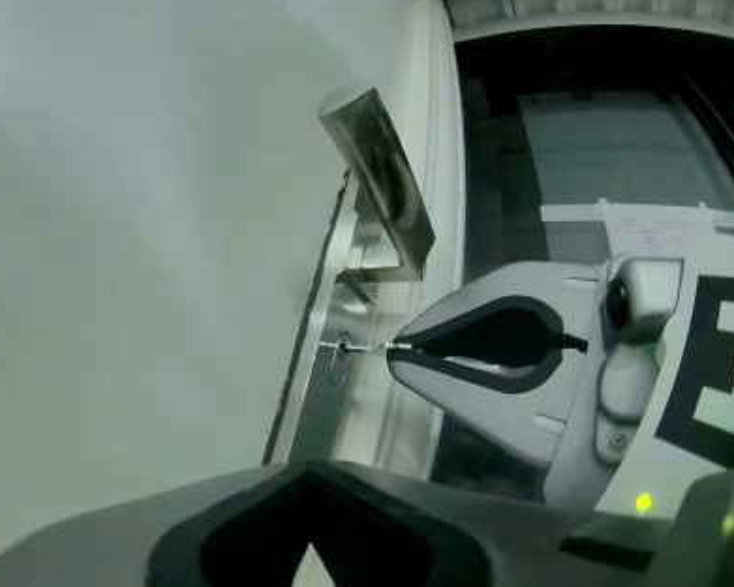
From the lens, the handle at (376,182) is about 137 mm away.
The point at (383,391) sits 228 mm from the camera.
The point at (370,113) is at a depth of 108 mm.
